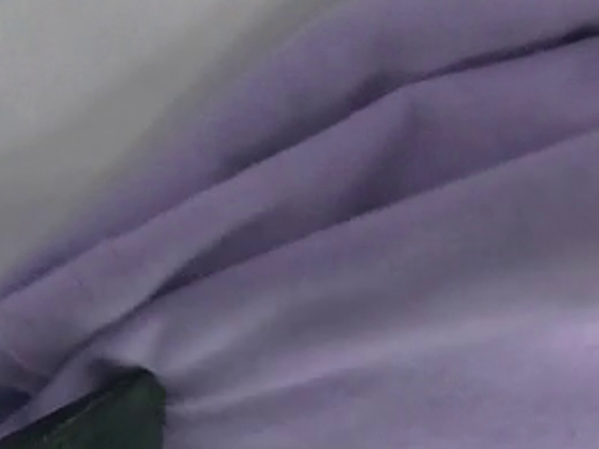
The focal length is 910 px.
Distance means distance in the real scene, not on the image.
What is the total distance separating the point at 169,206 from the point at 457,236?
46 millimetres

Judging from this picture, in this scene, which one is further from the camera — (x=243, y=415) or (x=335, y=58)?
(x=243, y=415)

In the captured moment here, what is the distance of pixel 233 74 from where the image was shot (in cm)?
14.1

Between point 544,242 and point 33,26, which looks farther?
point 544,242

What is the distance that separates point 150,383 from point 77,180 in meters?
0.034

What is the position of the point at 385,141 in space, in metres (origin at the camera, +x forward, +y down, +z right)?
(0.141, -0.013, 0.013)

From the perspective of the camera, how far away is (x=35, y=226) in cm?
14.2

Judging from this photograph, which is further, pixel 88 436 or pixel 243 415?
pixel 243 415

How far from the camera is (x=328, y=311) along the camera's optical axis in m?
0.147

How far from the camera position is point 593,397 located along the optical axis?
18.6 centimetres

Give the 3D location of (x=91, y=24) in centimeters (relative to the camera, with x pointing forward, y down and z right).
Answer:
(13.0, -2.7, -2.8)

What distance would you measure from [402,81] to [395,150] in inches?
0.42

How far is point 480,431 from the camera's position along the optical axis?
18.0 centimetres

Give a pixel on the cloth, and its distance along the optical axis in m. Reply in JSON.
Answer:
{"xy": [448, 369], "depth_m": 0.168}

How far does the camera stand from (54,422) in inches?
4.82

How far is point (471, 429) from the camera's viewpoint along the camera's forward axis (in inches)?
7.05

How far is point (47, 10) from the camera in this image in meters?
0.128

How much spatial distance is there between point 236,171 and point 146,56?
2.0 cm
